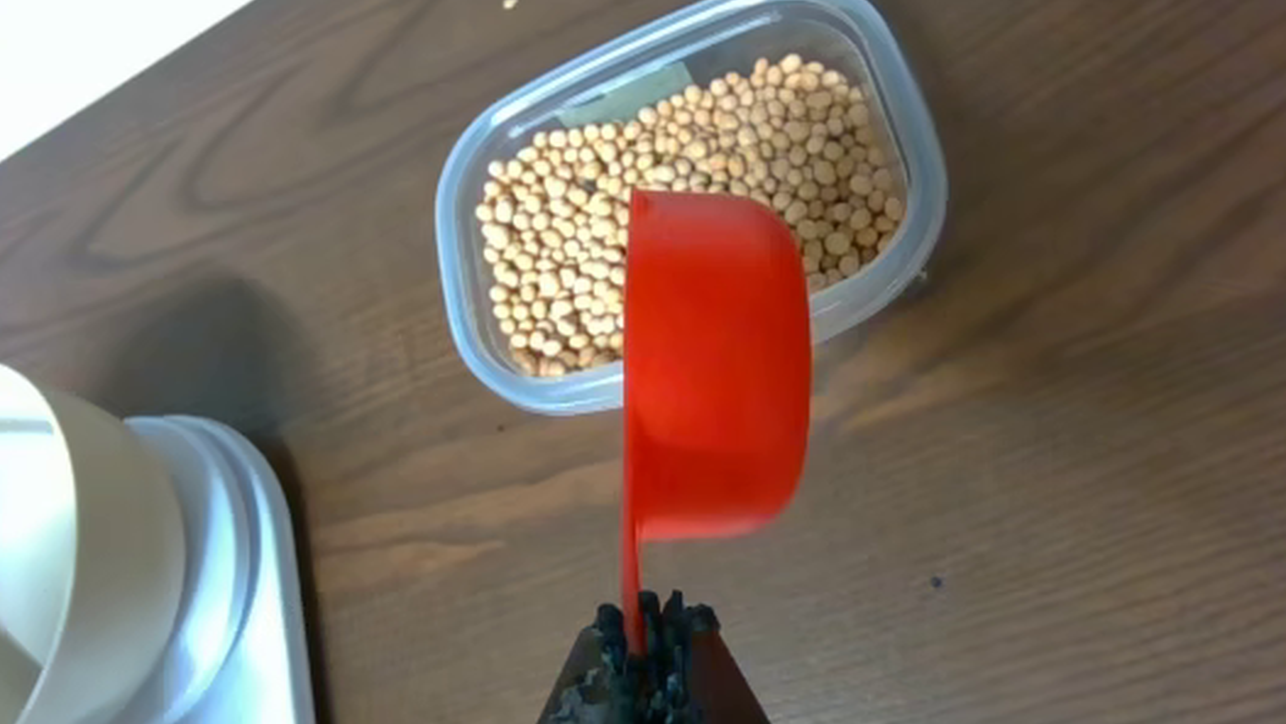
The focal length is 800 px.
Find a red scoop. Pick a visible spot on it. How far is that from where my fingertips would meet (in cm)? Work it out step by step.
Where the fingertips would meet: at (624, 694), depth: about 9.5 cm
Red scoop: at (717, 358), depth: about 10.0 cm
Ahead = object depth - fingertip depth = 10.0 - 9.5 = 0.5 cm
Right of the fingertips: about 1.2 cm
Down from the fingertips: about -4.0 cm
Straight-line distance = sqrt(ahead^2 + right^2 + down^2) = sqrt(0.5^2 + 1.2^2 + (-4.0)^2) = 4.2 cm
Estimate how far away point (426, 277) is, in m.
0.367
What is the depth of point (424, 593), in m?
0.332
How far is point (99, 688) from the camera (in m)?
0.288
